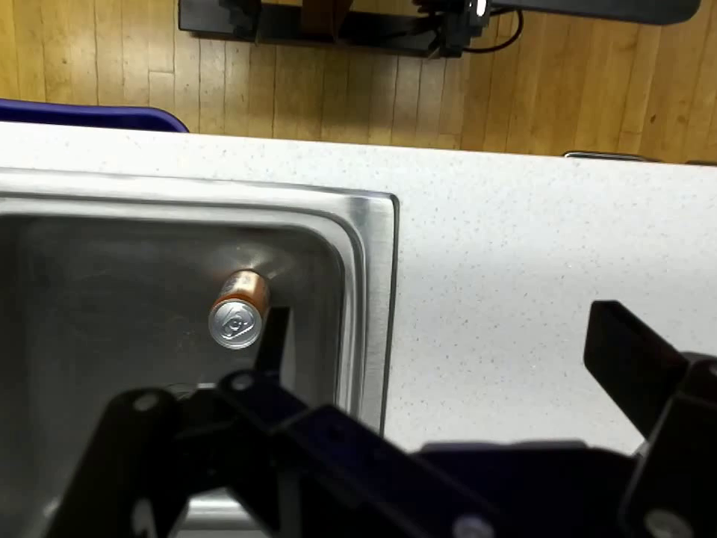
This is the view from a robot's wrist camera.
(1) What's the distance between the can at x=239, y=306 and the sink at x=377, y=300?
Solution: I'd say 14.8 centimeters.
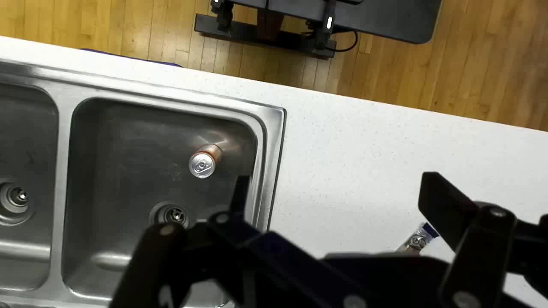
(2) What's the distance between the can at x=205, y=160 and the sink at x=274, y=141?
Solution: I'd say 15.7 centimeters.
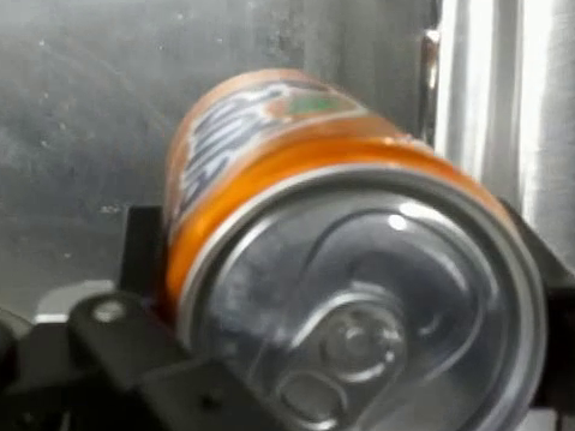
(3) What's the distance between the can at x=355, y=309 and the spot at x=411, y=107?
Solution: I'd say 16.7 centimeters.
